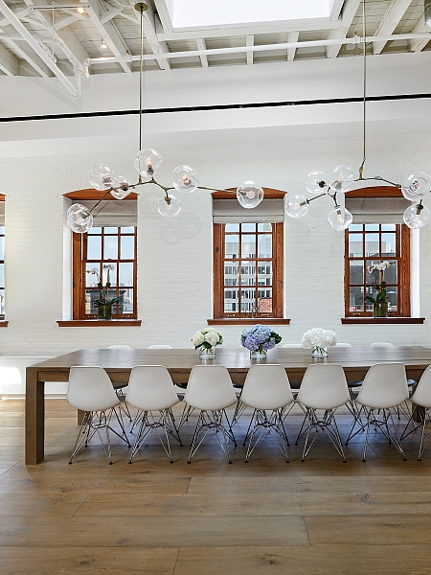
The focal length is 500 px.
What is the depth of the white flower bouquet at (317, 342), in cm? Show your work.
Edges: (302, 342), (336, 342)
Real size ≈ 31.4 cm
Size in pixels = 336 − 302 = 34 px
Depth = focal length × real size ÷ size in pixels = 500 × 31.4 ÷ 34 = 461.8 cm
